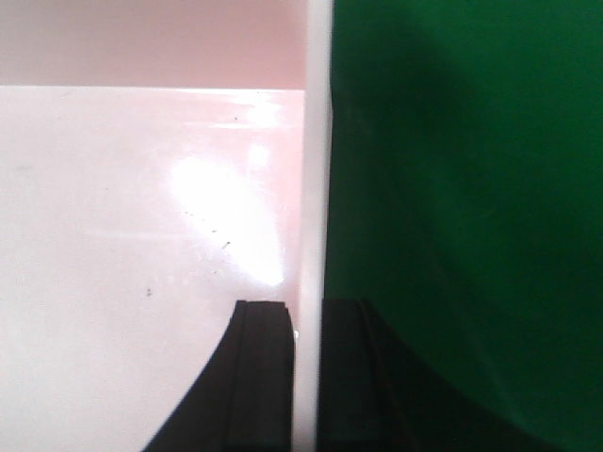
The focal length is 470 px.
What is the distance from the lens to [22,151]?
20.4 centimetres

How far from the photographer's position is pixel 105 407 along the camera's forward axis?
0.622 feet

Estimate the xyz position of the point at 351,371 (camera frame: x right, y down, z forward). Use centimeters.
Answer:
(1.0, 2.9, 8.6)

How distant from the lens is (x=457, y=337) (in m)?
0.190

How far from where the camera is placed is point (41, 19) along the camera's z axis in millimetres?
158

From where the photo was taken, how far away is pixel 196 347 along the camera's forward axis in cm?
18.7

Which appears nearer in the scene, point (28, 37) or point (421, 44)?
point (28, 37)

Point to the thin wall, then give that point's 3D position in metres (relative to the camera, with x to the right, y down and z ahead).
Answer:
(316,169), at (0.004, -0.009, 0.099)

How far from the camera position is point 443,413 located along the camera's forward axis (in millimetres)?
78

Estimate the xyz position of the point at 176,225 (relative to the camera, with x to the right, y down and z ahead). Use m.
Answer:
(-0.050, 0.006, 0.193)

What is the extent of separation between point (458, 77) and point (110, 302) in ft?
0.558

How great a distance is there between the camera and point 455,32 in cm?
19.5

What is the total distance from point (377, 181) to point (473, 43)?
2.70 inches

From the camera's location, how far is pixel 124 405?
0.619 feet

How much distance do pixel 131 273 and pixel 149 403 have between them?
5.2 cm

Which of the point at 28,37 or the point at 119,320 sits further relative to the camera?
the point at 119,320

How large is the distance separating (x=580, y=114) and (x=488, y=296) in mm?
81

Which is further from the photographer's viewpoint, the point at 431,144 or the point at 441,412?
the point at 431,144
